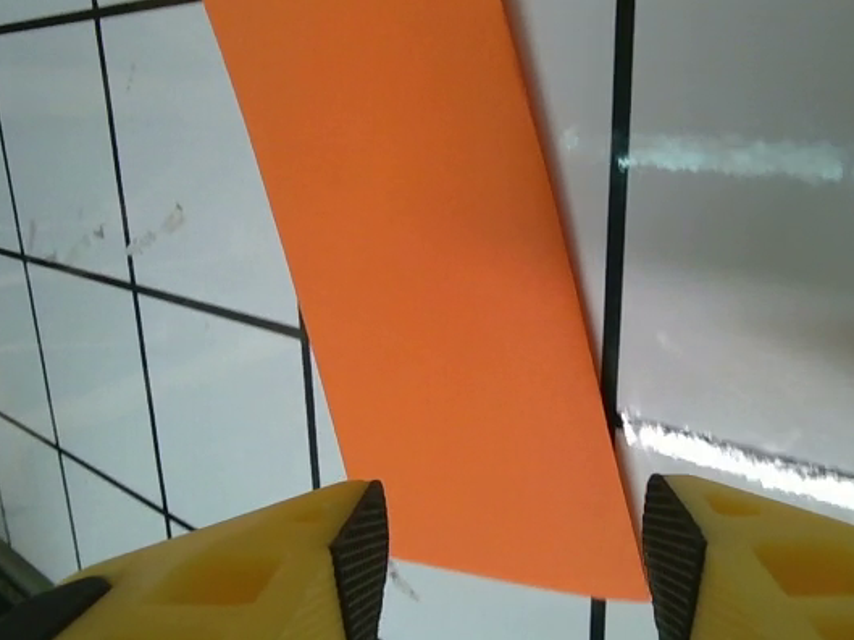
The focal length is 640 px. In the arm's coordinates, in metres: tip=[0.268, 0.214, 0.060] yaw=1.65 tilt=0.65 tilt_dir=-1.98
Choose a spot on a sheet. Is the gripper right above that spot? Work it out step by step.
Sheet: pixel (422, 236)
Spot straight below the gripper: (648, 399)
Gap right in the image ~ -0.060 m
Gap up in the image ~ 0.032 m
Image right, in the arm's axes = (cos(yaw), sin(yaw)) = (cos(1.65), sin(1.65)) = (-0.079, 0.997)
Image up, in the arm's axes = (-sin(yaw), cos(yaw)) = (-0.997, -0.079)
Move = gap right * image right + gap up * image up = -0.060 * (-0.079, 0.997) + 0.032 * (-0.997, -0.079) = (-0.027, -0.062) m
Goal = tip + move = (0.268, 0.214) + (-0.027, -0.062) = (0.241, 0.152) m
Distance to move = sqrt((-0.027)**2 + (-0.062)**2) = 0.068 m
Lined up (within 0.02 m)? 0.068 >= 0.02, so no
